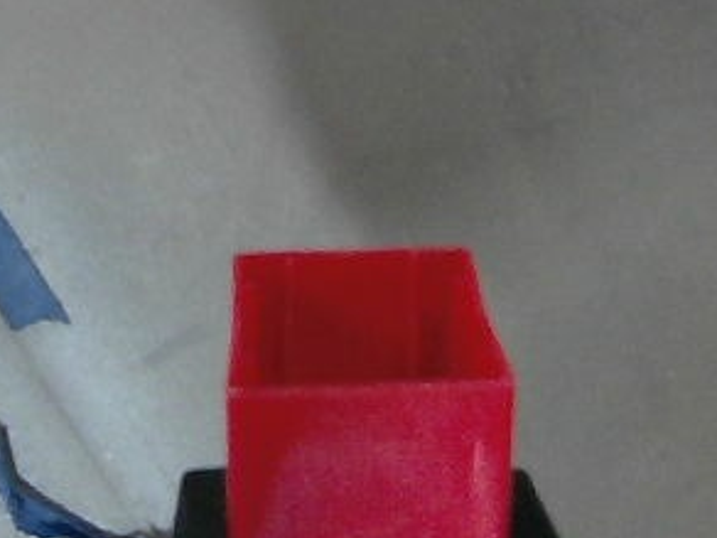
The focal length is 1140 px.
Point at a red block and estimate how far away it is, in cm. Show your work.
Position in the image: (403, 519)
Endpoints: (229, 483), (509, 483)
Span in the image = 509 − 229 = 280 px
Physical span ≈ 3.1 cm
Depth = focal length × physical span ÷ span in the image = 1140 × 3.1 ÷ 280 = 12.6 cm
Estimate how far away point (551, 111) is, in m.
0.196
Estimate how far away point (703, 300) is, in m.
0.207
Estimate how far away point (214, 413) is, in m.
0.211
